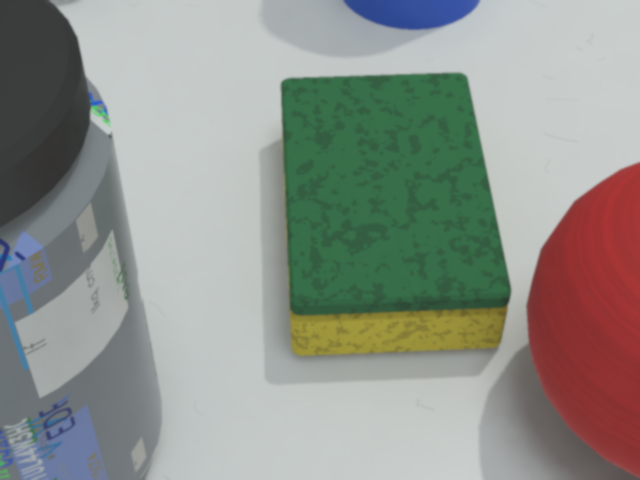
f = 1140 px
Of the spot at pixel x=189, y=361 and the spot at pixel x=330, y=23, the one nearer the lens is the spot at pixel x=189, y=361.
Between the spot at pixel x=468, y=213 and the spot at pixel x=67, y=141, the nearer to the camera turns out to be the spot at pixel x=67, y=141.
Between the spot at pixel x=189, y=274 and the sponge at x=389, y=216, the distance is 2.4 inches.
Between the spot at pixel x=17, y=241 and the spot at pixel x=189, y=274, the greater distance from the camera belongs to the spot at pixel x=189, y=274.
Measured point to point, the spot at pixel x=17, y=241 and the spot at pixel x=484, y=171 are 6.2 inches apart.
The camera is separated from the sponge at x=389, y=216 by 12.0 inches.
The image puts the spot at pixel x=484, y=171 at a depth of 12.5 inches.
